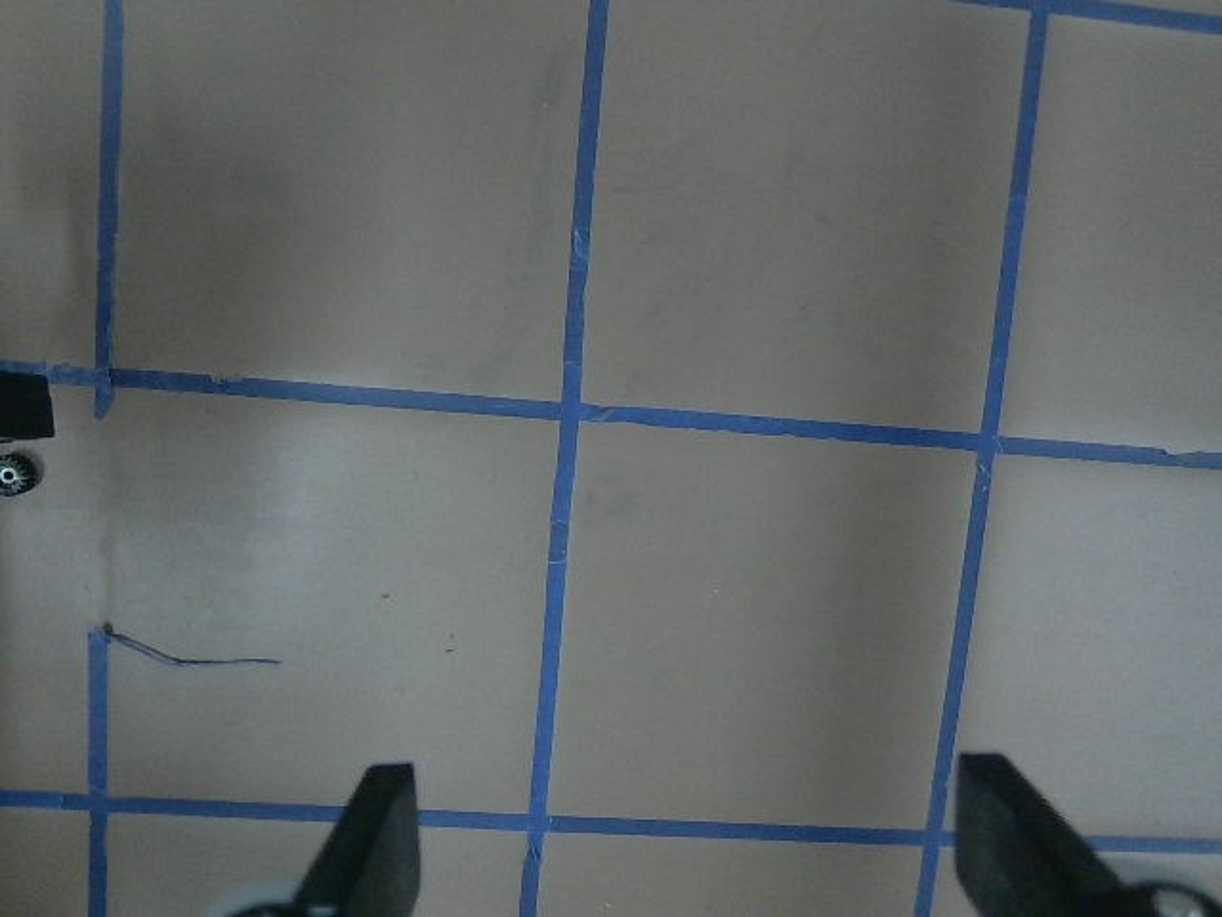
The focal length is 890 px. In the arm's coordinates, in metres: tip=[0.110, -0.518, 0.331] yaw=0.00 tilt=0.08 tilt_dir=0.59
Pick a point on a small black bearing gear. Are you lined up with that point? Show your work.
Small black bearing gear: pixel (20, 472)
Going straight down, the gripper lands at: (597, 523)
Error right in the picture ~ -0.302 m
Error up in the picture ~ 0.037 m
Picture right, in the arm's axes = (cos(yaw), sin(yaw)) = (cos(0.00), sin(0.00)) = (1.000, 0.000)
Picture up, in the arm's axes = (-sin(yaw), cos(yaw)) = (0.000, 1.000)
Move = error right * picture right + error up * picture up = -0.302 * (1.000, 0.000) + 0.037 * (0.000, 1.000) = (-0.302, 0.037) m
Goal = tip + move = (0.110, -0.518) + (-0.302, 0.037) = (-0.192, -0.481) m
Distance to move = sqrt((-0.302)**2 + 0.037**2) = 0.304 m
Lined up (within 0.02 m)? 0.304 >= 0.02, so no
